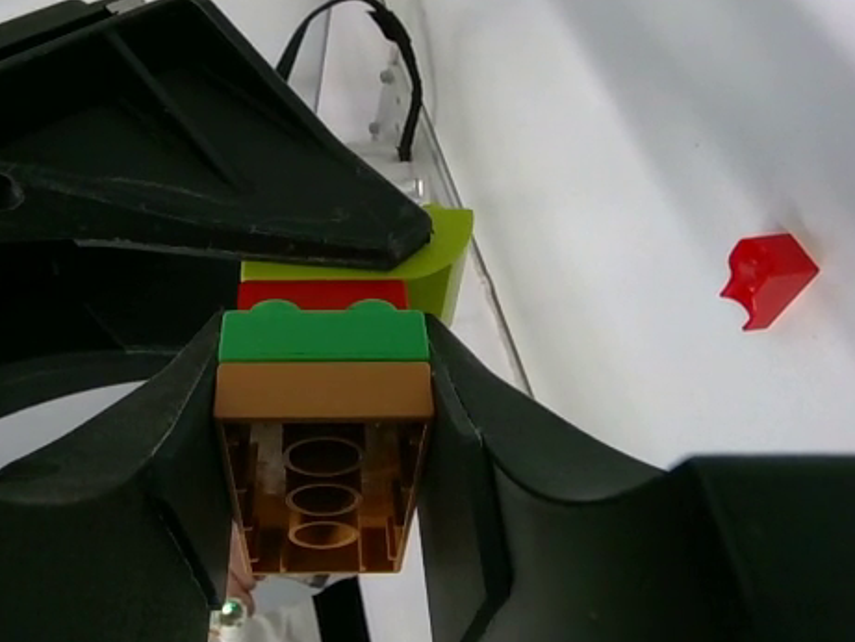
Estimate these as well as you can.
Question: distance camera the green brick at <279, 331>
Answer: 11.4 centimetres

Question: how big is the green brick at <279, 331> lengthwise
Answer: 3.2 centimetres

